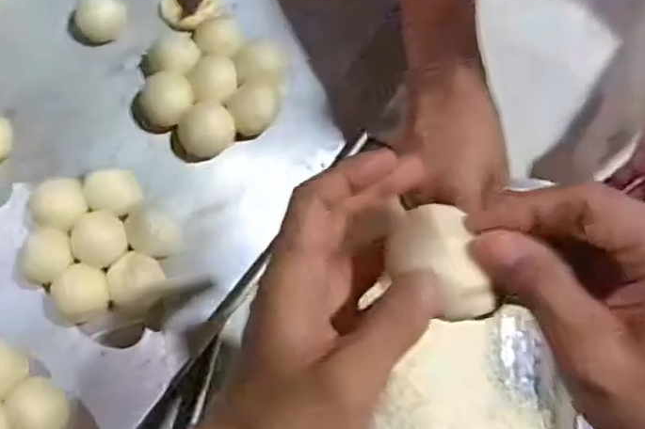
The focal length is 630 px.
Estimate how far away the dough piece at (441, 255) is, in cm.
26.7
